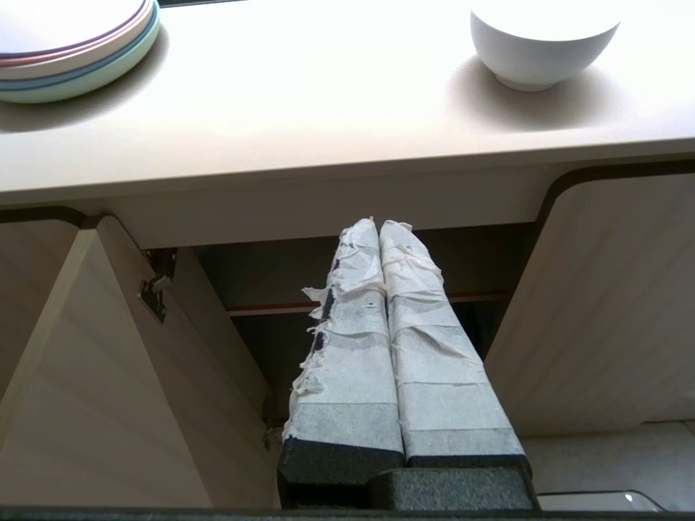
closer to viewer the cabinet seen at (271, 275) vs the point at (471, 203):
the point at (471, 203)
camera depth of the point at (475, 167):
378 millimetres
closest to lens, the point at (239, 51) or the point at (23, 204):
the point at (23, 204)
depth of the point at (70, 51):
392 millimetres
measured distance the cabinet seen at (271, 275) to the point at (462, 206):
465 millimetres
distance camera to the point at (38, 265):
449 millimetres
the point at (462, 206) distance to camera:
427 millimetres
